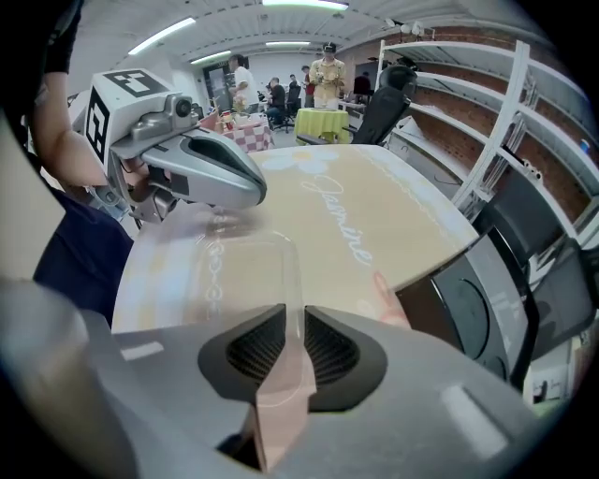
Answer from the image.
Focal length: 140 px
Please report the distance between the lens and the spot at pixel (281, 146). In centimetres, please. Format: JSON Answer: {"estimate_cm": 236}
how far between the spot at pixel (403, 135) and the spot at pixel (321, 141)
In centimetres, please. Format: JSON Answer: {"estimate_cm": 156}
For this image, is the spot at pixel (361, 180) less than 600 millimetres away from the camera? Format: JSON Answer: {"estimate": true}
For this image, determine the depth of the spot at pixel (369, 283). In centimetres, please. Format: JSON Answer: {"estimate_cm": 13}
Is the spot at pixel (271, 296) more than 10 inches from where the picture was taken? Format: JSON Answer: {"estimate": false}
